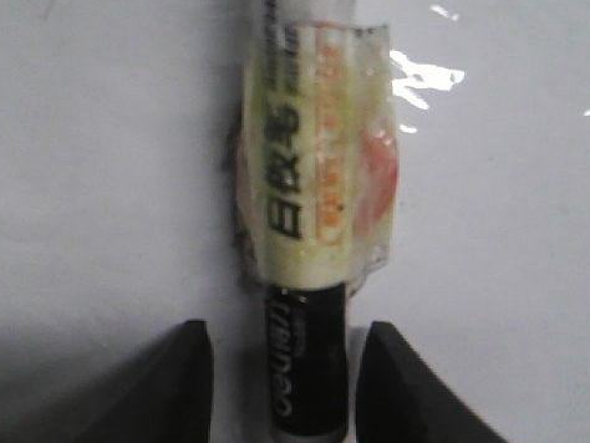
So how far away from us is the point at column 501, row 295 in this picture in m?
About 0.135 meters

Which of the point at column 240, row 245 and the point at column 467, row 417 is the camera farther from?
The point at column 240, row 245

Answer this for the image: the point at column 279, row 95 closer to the camera than the point at column 218, row 60? (yes/no)
Yes

Report the depth value at the point at column 346, row 232. Report lengths in m.
About 0.096 meters

